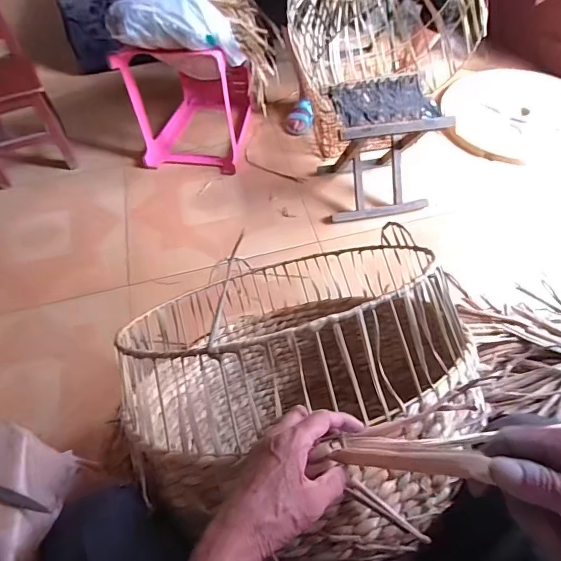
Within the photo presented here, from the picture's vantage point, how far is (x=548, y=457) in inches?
10.23

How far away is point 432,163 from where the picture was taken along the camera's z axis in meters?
1.524

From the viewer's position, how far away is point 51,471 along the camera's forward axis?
1.770 ft

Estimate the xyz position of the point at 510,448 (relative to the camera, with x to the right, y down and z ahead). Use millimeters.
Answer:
(166, 121, 279)

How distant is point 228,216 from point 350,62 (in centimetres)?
71.8

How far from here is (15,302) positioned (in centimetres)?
114.6

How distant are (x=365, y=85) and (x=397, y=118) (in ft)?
0.570

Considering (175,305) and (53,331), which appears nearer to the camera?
(175,305)

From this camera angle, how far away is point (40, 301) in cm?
116.1

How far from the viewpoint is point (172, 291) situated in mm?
1108

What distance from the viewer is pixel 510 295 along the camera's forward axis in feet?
3.556

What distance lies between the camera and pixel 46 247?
1.284 metres

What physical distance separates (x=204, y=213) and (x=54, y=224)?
493mm

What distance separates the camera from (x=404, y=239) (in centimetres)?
69.6

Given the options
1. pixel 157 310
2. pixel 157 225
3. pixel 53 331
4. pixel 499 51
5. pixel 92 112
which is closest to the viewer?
pixel 157 310

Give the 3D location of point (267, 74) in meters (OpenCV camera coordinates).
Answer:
(-0.046, -0.708, 1.444)

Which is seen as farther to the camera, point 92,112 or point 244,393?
point 92,112

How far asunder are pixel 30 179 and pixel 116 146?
37.4 centimetres

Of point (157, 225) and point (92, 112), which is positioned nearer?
point (157, 225)

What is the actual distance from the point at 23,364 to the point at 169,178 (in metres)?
0.768

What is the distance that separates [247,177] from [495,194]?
3.022 feet

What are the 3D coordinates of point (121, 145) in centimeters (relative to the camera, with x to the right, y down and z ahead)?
(-65.0, -54.9, 169.4)

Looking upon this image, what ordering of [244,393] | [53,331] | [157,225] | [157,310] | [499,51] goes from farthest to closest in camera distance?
1. [499,51]
2. [157,225]
3. [53,331]
4. [244,393]
5. [157,310]
